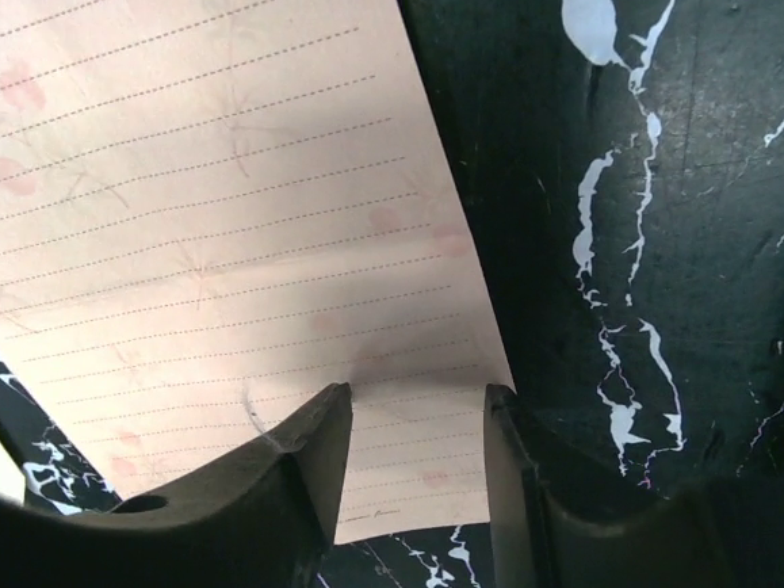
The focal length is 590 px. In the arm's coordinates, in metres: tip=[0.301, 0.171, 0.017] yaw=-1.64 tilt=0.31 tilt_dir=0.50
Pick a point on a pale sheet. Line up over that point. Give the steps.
Pale sheet: pixel (161, 189)
Where the gripper would land: (416, 384)
Gap right in the picture: about -0.055 m
Gap up in the picture: about 0.051 m
Picture right, in the arm's axes = (cos(yaw), sin(yaw)) = (cos(-1.64), sin(-1.64)) = (-0.069, -0.998)
Picture up, in the arm's axes = (-sin(yaw), cos(yaw)) = (0.998, -0.069)
Move = gap right * picture right + gap up * picture up = -0.055 * (-0.069, -0.998) + 0.051 * (0.998, -0.069) = (0.055, 0.051) m
Goal = tip + move = (0.301, 0.171) + (0.055, 0.051) = (0.356, 0.222) m
Length of the move = sqrt(0.055^2 + 0.051^2) = 0.075 m
Lined up already (within 0.02 m)? 0.075 >= 0.02, so no
